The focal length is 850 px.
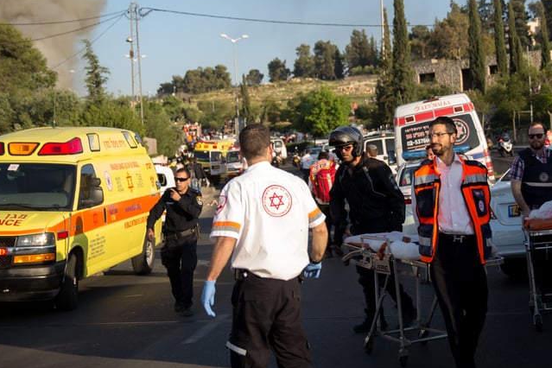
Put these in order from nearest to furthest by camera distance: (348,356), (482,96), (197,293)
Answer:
(348,356), (197,293), (482,96)

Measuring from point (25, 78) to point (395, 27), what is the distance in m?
29.6

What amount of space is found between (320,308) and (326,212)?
7.52m

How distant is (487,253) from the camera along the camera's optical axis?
6279mm

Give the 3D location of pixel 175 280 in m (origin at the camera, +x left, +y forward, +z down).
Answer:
(1.21, 10.52, 1.17)

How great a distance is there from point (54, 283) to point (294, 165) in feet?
186

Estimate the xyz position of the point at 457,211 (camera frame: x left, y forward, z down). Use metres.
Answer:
(-1.34, 6.21, 0.20)

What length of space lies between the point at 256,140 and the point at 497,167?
3862cm

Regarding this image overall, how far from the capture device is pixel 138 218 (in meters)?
14.4

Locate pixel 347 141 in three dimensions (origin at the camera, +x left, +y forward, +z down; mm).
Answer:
(-700, 8243, -417)

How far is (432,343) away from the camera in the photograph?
8.05m

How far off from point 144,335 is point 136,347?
621 millimetres

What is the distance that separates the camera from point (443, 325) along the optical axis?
28.7 ft

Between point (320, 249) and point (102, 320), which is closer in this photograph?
point (320, 249)

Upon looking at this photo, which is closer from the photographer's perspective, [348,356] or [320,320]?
[348,356]

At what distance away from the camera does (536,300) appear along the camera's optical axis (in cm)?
792

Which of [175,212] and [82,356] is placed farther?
[175,212]

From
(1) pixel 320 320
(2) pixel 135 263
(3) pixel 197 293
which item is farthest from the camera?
(2) pixel 135 263

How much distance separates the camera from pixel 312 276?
18.2ft

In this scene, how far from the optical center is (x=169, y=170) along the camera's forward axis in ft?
72.3

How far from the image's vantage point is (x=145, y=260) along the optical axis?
49.3 ft

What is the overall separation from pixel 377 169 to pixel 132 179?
6945 mm

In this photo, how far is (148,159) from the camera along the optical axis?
15572 mm
